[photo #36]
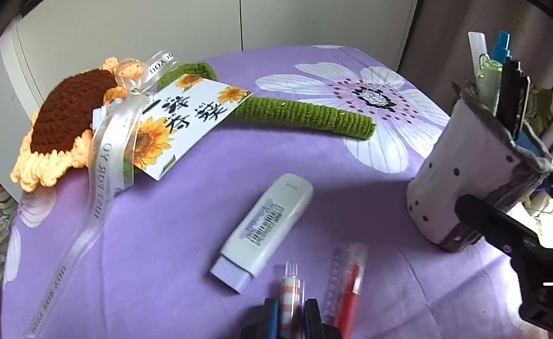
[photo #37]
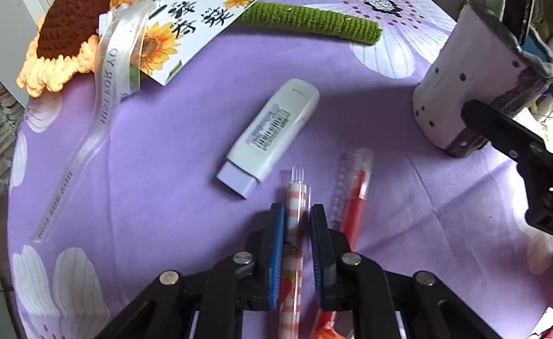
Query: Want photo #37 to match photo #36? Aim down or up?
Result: up
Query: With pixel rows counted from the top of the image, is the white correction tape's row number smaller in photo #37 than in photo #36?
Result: yes
